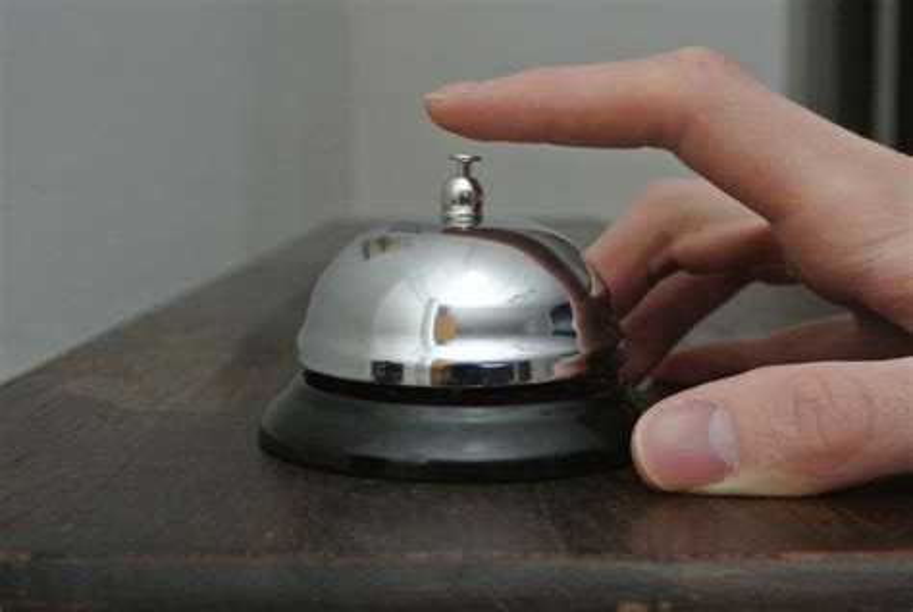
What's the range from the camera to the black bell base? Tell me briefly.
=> Seen from the camera, the black bell base lies at a depth of 43.6 cm.
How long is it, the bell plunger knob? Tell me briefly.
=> The estimate for the length of the bell plunger knob is 1.7 cm.
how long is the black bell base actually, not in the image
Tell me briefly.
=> Judging from the image, the black bell base is about 8.0 cm long.
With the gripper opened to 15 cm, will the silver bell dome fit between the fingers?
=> yes
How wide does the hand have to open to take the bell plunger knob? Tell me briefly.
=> A grasp on the bell plunger knob requires a jaw opening of about 1.0 cm.
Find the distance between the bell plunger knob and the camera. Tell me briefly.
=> The bell plunger knob has a depth from the camera of 47.4 cm.
